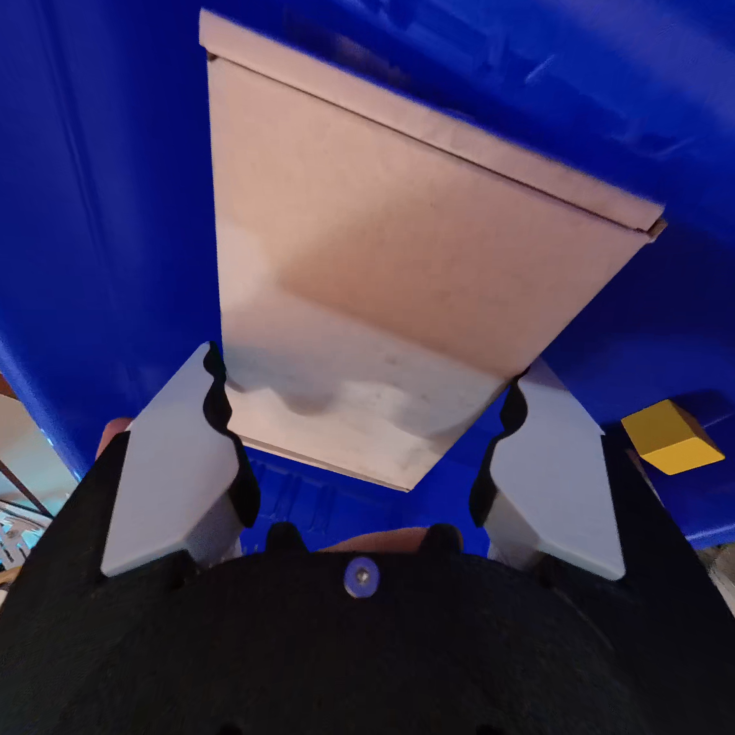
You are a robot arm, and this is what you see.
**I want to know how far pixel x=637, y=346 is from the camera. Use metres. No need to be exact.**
0.15 metres

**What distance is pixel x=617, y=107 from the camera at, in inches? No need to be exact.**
2 inches

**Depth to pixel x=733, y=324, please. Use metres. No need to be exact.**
0.13 metres

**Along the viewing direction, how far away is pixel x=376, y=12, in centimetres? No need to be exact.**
5 centimetres

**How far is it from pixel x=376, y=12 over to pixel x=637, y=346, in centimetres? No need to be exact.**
17 centimetres

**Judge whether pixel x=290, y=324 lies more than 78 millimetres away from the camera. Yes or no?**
yes

